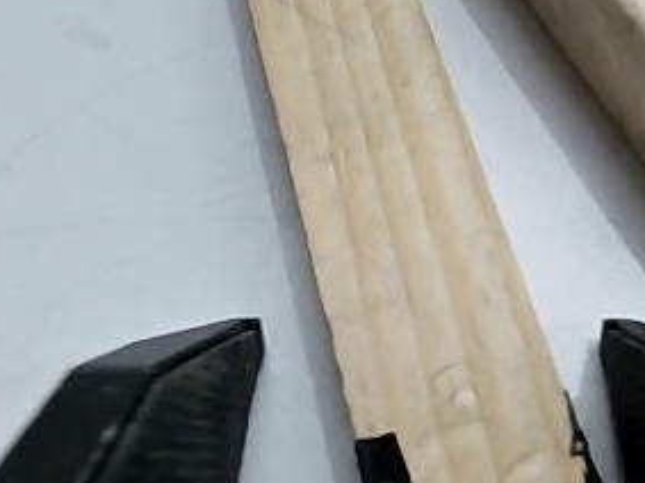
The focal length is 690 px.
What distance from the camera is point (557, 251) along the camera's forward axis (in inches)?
3.93

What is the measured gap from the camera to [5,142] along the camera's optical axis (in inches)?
4.77

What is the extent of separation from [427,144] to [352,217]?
0.59 inches

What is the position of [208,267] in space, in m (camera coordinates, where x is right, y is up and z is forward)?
(-0.017, -0.004, 0.108)

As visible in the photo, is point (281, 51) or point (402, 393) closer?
point (402, 393)

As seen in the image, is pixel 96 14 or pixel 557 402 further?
pixel 96 14

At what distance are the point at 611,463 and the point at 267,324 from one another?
52 mm

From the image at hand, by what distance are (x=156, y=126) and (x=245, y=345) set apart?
4.5cm

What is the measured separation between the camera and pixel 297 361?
0.326 feet

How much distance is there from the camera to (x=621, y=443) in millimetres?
81

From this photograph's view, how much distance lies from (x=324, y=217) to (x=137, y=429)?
0.04 meters

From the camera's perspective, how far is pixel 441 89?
100mm

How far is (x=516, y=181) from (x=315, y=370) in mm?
43

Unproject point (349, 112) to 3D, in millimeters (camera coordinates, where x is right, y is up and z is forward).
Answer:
(4, 19, 102)

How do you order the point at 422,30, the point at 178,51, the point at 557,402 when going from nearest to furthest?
the point at 557,402 → the point at 422,30 → the point at 178,51

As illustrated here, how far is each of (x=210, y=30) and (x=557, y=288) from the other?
7.5 centimetres

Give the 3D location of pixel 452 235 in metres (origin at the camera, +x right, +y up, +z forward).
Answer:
(0.017, 0.001, 0.090)

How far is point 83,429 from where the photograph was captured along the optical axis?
6.7 centimetres

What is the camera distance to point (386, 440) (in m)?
0.08

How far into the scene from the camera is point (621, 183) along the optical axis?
0.10 metres

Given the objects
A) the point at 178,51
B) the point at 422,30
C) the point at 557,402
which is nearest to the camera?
the point at 557,402

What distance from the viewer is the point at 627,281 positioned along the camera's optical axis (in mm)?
95

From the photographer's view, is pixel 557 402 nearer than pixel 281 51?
Yes
